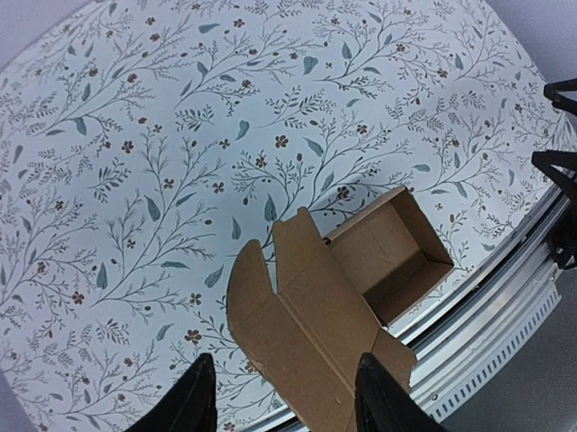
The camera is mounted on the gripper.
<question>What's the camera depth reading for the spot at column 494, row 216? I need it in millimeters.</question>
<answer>roughly 373 millimetres</answer>
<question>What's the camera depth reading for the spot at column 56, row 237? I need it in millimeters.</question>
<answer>roughly 333 millimetres</answer>
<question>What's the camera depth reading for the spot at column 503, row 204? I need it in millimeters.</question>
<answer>roughly 377 millimetres</answer>
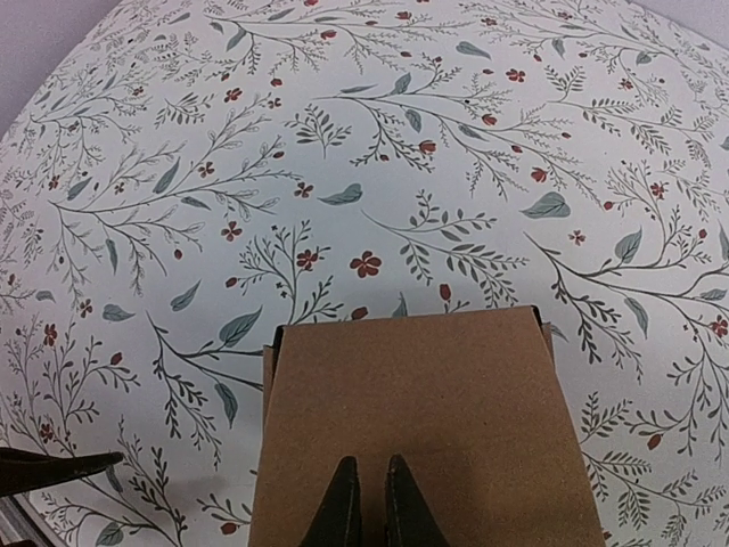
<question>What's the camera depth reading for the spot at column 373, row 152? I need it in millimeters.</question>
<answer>roughly 255 millimetres</answer>
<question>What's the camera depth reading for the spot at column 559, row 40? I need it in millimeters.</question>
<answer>roughly 285 millimetres</answer>
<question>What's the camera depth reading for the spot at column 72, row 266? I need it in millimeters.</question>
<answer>roughly 254 millimetres</answer>
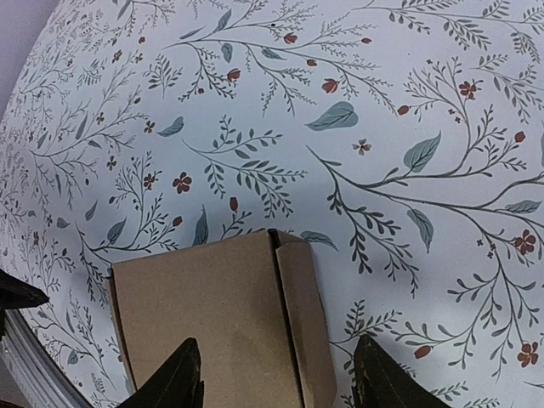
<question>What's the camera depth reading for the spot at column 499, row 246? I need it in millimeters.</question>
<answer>roughly 138 millimetres</answer>
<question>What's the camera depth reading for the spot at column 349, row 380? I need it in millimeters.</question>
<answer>roughly 157 millimetres</answer>
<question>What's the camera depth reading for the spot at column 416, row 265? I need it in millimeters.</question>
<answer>roughly 155 millimetres</answer>
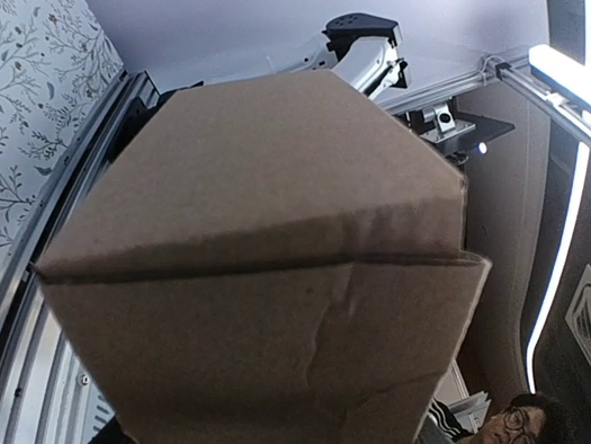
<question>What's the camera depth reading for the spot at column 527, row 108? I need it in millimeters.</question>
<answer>roughly 2649 millimetres</answer>
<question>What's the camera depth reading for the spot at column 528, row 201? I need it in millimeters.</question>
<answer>roughly 3173 millimetres</answer>
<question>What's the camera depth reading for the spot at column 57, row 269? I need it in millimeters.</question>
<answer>roughly 47 millimetres</answer>
